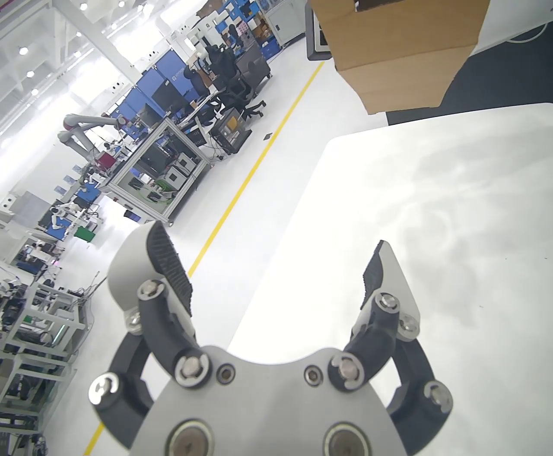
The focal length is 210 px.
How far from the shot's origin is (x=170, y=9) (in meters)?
5.596

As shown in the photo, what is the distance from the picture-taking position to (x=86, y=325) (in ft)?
9.068

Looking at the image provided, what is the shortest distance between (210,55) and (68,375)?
479.0 centimetres

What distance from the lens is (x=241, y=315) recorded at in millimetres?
1426

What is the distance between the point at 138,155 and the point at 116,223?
3102 millimetres

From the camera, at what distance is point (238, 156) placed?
2.850 meters

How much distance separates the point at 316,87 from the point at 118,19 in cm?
708.4

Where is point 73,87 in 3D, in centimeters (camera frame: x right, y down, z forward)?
(-577.3, -420.0, 550.2)

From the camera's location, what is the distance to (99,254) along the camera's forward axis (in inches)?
168.73

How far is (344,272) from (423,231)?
18.3 cm

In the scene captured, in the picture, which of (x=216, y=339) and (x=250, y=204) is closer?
(x=216, y=339)

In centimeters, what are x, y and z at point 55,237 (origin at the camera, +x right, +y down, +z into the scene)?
(-680.4, 21.9, 615.4)

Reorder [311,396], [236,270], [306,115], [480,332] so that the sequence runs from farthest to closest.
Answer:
[306,115] → [236,270] → [480,332] → [311,396]

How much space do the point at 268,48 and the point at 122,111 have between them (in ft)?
15.927

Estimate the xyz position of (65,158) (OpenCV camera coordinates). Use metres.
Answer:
(-6.167, -2.173, 5.808)

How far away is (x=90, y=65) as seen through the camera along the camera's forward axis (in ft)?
18.086

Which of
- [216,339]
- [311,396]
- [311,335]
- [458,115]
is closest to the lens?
[311,396]

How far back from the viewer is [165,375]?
5.006 feet

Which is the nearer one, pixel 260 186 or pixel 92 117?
pixel 260 186

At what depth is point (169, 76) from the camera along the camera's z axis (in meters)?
6.209

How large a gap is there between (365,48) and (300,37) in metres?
6.618

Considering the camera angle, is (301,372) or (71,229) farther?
(71,229)

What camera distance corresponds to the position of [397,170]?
535 millimetres
